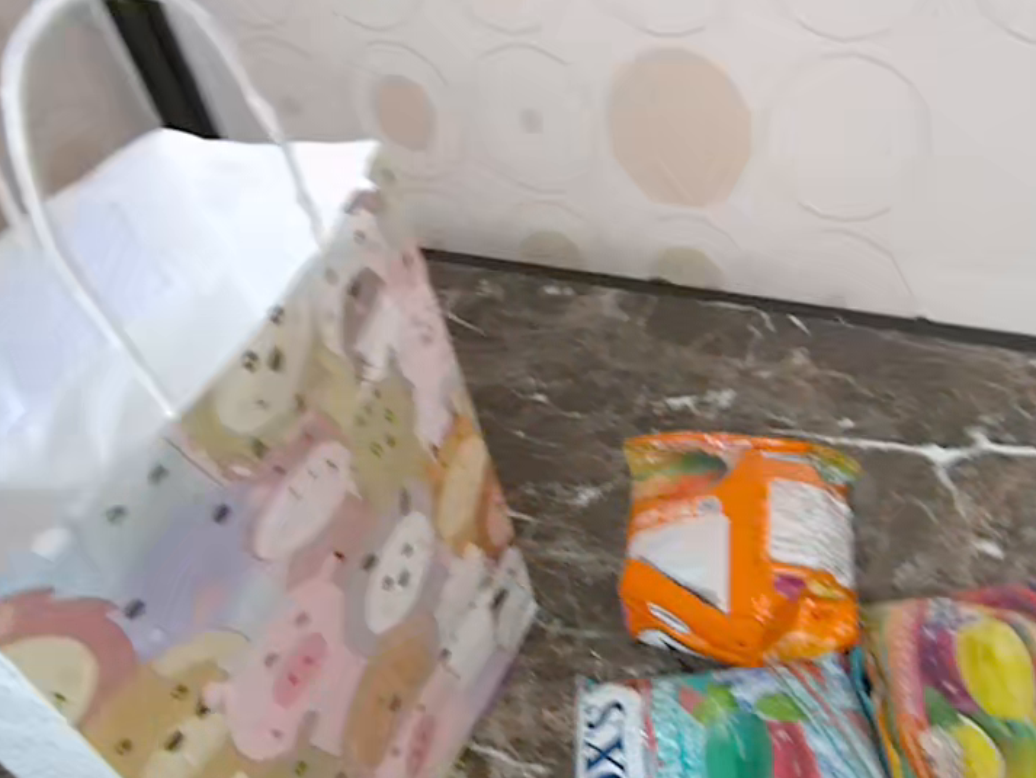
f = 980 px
Prompt: Which side edge, right or left, could the orange packet @ (744, 525) reach only after the longer sideways trip?
Response: left

Prompt: To hold on to the orange packet @ (744, 525) with a single half-width crop, which side should I cut away, left or right?
Response: left

